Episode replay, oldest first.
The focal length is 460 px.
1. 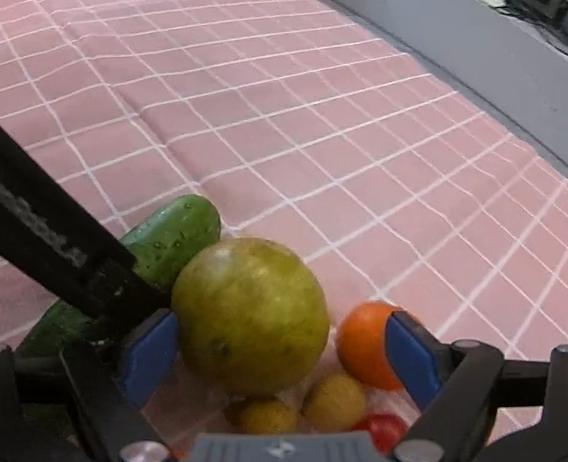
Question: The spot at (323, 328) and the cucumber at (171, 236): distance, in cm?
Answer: 7.3 centimetres

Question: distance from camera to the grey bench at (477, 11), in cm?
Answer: 137.4 centimetres

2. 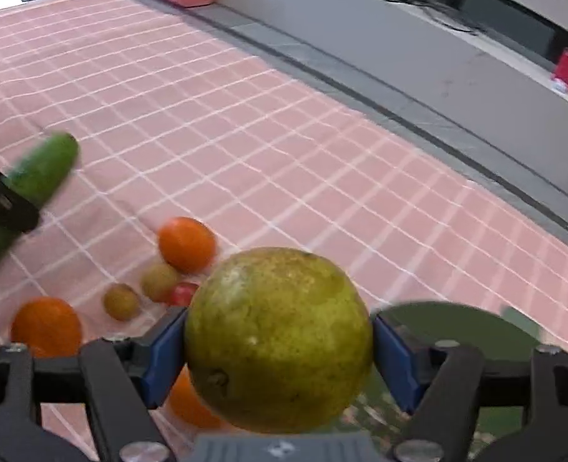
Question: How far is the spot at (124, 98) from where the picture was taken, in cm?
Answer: 48.4 centimetres

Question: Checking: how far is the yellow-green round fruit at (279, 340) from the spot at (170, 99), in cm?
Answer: 44.6 centimetres

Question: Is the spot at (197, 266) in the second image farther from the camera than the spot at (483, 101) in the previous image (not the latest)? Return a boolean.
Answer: false

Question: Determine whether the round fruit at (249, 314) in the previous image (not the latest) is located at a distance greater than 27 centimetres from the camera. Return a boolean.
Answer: false

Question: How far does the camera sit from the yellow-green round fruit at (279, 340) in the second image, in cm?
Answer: 11.3 centimetres

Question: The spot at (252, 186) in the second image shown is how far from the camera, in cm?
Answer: 42.4 centimetres

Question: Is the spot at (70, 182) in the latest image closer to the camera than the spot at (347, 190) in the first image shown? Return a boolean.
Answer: false

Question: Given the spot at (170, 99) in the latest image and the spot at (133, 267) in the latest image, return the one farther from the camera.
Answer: the spot at (170, 99) in the latest image

